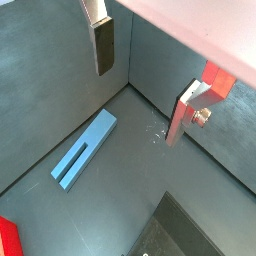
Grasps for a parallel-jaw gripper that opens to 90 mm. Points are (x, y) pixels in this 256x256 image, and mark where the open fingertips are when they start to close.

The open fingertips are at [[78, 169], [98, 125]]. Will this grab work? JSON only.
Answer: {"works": false, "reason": "too_narrow"}

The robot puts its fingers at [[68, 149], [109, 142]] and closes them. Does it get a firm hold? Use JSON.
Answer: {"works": true}

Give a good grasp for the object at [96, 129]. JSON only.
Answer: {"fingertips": [[77, 138], [98, 158]]}

